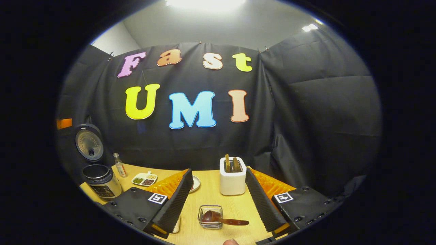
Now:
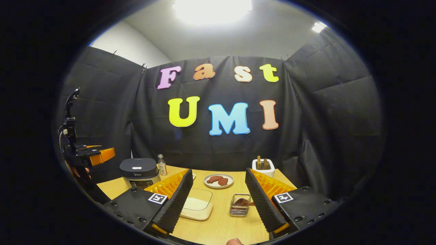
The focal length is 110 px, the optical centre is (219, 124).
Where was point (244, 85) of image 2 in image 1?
[213, 72]
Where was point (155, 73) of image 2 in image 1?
[119, 61]
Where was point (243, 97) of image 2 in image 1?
[209, 85]
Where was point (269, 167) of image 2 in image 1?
[240, 169]
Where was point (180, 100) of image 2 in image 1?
[139, 88]
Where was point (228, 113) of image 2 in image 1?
[191, 103]
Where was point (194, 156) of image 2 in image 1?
[154, 154]
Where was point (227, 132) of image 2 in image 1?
[190, 124]
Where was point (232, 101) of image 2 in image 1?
[197, 90]
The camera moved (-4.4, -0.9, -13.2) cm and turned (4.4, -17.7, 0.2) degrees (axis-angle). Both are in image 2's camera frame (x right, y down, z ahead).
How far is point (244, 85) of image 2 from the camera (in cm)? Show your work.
Match in image 1: (213, 72)
Lens distortion: too large to triangulate
Estimated depth ≈ 104.6 cm
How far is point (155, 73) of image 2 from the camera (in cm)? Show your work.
Match in image 1: (119, 61)
Lens distortion: too large to triangulate
Estimated depth ≈ 112.0 cm
